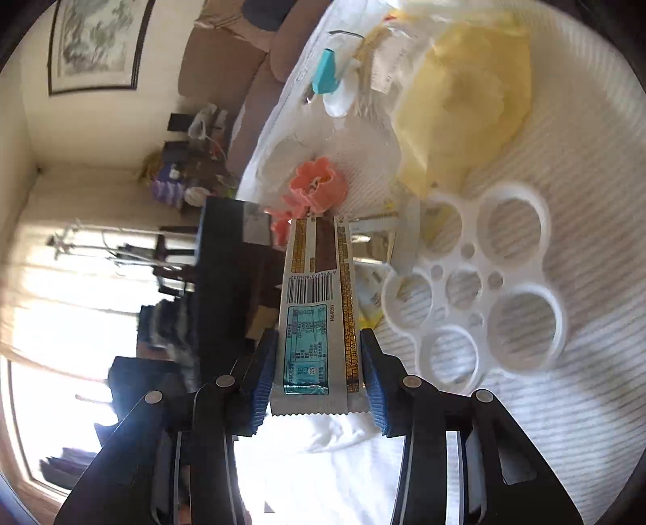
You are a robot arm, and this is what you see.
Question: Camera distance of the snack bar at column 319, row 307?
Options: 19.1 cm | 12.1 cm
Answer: 12.1 cm

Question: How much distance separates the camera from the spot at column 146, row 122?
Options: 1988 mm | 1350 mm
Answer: 1350 mm

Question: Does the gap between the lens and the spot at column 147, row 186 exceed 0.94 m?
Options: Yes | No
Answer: Yes

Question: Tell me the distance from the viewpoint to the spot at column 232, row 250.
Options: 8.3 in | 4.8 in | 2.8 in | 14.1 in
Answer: 14.1 in

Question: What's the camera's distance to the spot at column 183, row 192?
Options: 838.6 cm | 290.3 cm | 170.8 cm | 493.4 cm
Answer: 170.8 cm

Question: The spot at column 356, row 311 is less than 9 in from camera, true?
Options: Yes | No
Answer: Yes

